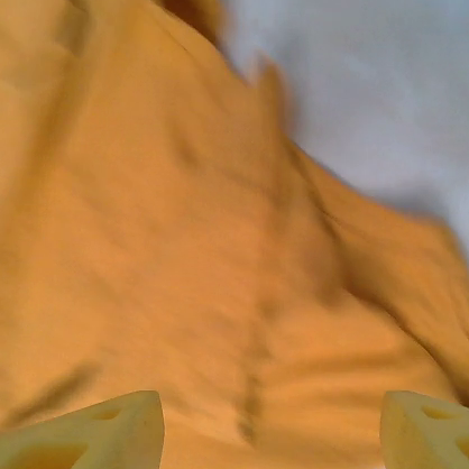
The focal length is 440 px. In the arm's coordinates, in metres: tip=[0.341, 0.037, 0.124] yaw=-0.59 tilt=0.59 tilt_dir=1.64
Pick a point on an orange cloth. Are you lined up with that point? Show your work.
Orange cloth: pixel (128, 232)
Spot straight below the gripper: (368, 323)
Gap right in the image ≈ -0.137 m
Gap up in the image ≈ 0.044 m
Image right, in the arm's axes = (cos(yaw), sin(yaw)) = (cos(-0.59), sin(-0.59)) = (0.831, -0.556)
Image up, in the arm's axes = (-sin(yaw), cos(yaw)) = (0.556, 0.831)
Move = gap right * image right + gap up * image up = -0.137 * (0.831, -0.556) + 0.044 * (0.556, 0.831) = (-0.089, 0.113) m
Goal = tip + move = (0.341, 0.037) + (-0.089, 0.113) = (0.252, 0.150) m
Length of the move = sqrt((-0.089)^2 + 0.113^2) = 0.144 m
Lined up (within 0.02 m)? 0.144 >= 0.02, so no
